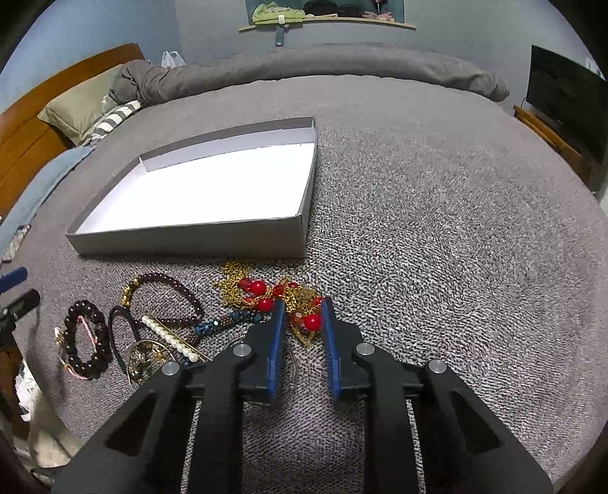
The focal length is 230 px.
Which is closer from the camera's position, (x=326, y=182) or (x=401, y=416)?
(x=401, y=416)

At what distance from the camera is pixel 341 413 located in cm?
10.4

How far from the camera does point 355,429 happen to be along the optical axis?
0.315 feet

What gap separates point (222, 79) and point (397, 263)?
89.4cm

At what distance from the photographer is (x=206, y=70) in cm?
66.6

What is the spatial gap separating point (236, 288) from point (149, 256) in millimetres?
92

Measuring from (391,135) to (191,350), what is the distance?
324 millimetres

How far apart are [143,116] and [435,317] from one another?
3.626ft

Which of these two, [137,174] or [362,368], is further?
[137,174]

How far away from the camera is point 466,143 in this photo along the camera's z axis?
25.4 centimetres

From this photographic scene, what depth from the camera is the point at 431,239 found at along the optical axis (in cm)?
14.8

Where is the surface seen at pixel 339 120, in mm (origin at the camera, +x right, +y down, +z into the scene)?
(61, -203, 326)

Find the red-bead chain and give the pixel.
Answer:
(292, 298)

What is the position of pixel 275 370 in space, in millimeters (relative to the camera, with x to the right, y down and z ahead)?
(-9, 41, 71)

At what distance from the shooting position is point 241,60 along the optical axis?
643 mm

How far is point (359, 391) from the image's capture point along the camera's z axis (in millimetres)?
62

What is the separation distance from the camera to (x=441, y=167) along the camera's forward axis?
8.28 inches

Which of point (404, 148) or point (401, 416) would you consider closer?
point (401, 416)
